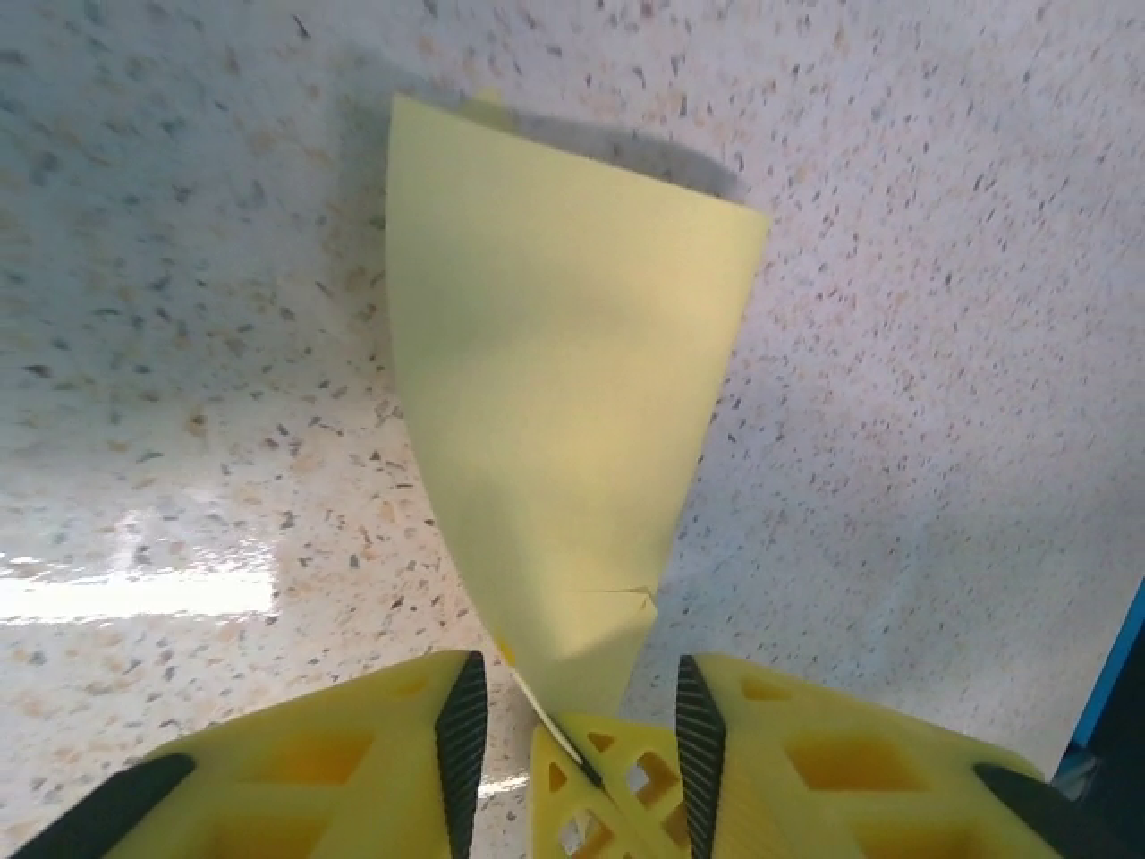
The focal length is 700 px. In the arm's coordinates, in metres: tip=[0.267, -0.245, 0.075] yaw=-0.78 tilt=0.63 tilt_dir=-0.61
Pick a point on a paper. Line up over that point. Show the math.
Paper: at (569, 290)
Going straight down, the gripper lands at: (394, 500)
Error right in the picture: about 0.039 m
Error up in the picture: about 0.040 m
Picture right, in the arm's axes = (cos(yaw), sin(yaw)) = (cos(-0.78), sin(-0.78)) = (0.711, -0.703)
Picture up, in the arm's axes = (-sin(yaw), cos(yaw)) = (0.703, 0.711)
Move = error right * picture right + error up * picture up = 0.039 * (0.711, -0.703) + 0.040 * (0.703, 0.711) = (0.056, 0.001) m
Goal = tip + move = (0.267, -0.245) + (0.056, 0.001) = (0.323, -0.244) m
Length of the move = sqrt(0.056^2 + 0.001^2) = 0.056 m
Lined up before moving (within 0.02 m)? 0.056 >= 0.02, so no
